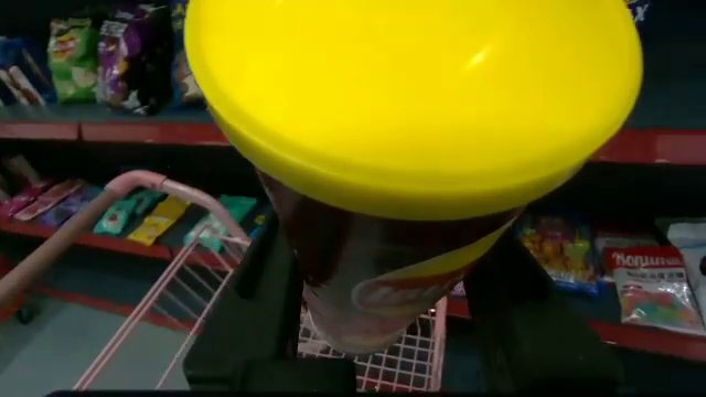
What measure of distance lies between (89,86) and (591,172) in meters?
1.204

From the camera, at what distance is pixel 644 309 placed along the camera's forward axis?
26.41 inches

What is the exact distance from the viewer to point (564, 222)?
0.824 m

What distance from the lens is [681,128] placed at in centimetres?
41.7

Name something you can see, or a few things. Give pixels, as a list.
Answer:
- maroon can (410, 88)

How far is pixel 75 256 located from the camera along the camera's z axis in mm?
1663

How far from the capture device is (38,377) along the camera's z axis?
4.687ft

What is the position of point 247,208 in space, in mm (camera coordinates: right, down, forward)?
(-321, 9, 1086)

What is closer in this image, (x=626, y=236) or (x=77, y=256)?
(x=626, y=236)

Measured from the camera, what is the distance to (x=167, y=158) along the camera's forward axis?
1230 mm

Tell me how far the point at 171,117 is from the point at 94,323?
1322 millimetres

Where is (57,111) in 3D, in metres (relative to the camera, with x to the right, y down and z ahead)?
(-0.735, -0.234, 0.883)

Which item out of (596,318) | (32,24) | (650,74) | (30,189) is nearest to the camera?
(650,74)

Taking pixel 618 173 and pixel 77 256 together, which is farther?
pixel 77 256

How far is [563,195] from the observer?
2.767 feet

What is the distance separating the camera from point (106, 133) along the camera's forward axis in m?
0.768

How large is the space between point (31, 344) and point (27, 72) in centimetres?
123.5

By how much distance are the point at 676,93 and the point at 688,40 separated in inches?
8.29
